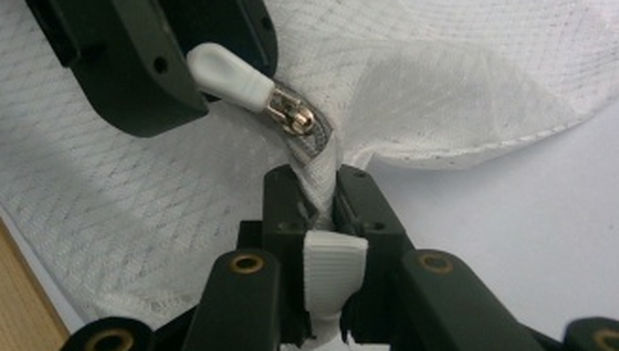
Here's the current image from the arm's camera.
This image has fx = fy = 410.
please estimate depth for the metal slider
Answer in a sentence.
The camera's distance to the metal slider comes out to 9.2 cm.
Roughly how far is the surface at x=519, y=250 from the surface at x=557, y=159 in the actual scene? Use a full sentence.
The segment joining the surface at x=519, y=250 and the surface at x=557, y=159 has a length of 4.9 cm.
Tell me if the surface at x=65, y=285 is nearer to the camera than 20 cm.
yes
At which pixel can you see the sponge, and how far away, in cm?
There isn't a sponge in this view.
